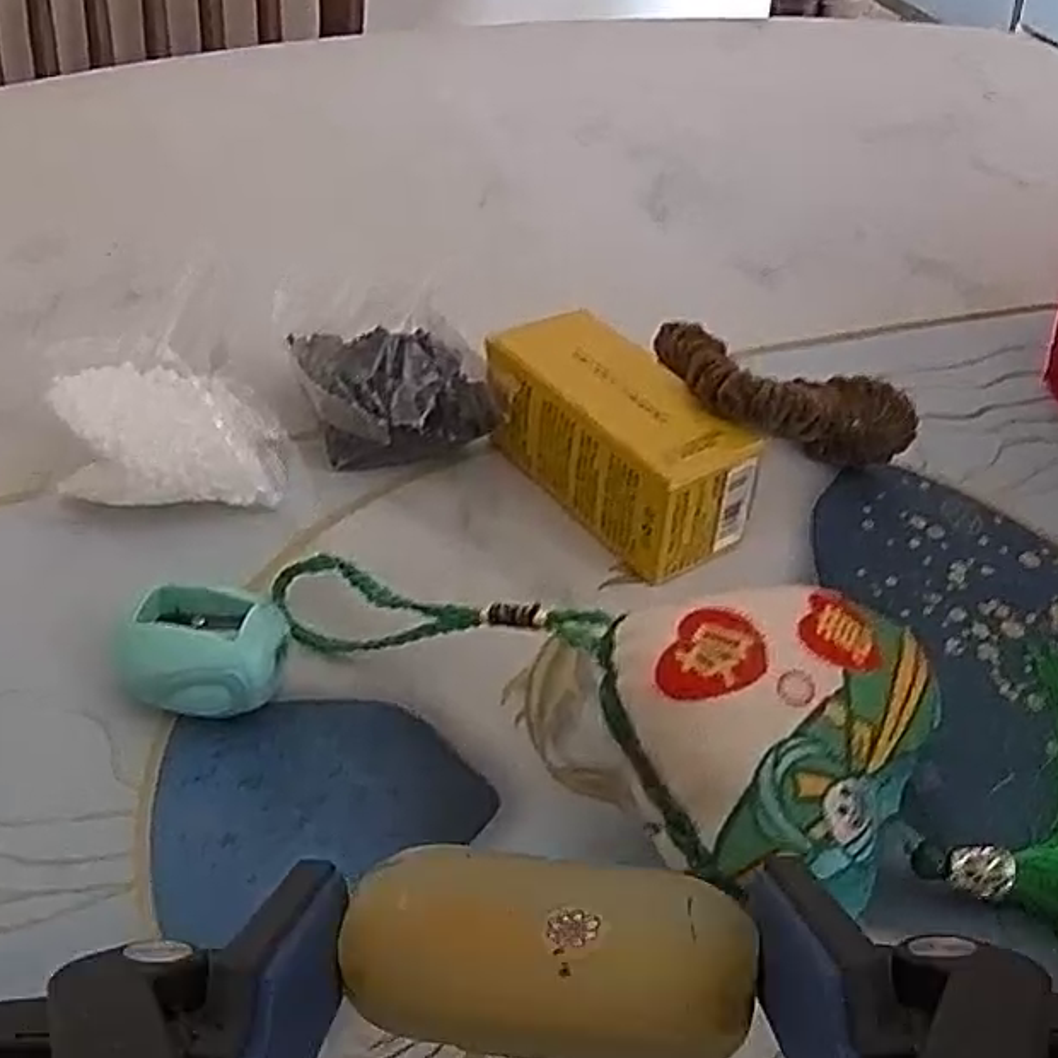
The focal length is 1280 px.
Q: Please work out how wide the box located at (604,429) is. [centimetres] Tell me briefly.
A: That'd be about 4.1 cm.
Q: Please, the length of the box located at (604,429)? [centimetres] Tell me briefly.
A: It's about 7.8 cm long.
